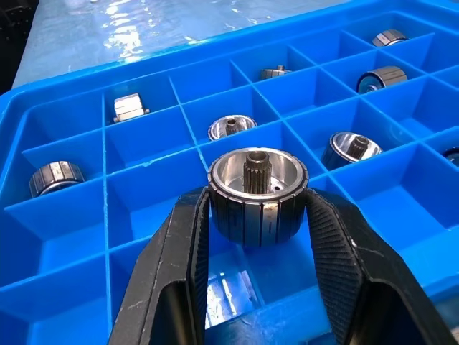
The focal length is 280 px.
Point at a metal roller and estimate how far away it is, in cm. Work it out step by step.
Position in the image: (257, 188)
Edge pixels: (258, 148), (258, 246)
Size in pixels = 246 - 148 = 98 px
Real size ≈ 3.4 cm
Distance = focal length * real size / size in pixels = 280 * 3.4 / 98 = 9.7 cm
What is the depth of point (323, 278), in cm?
7.7
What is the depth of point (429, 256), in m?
0.090
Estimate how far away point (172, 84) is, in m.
0.204
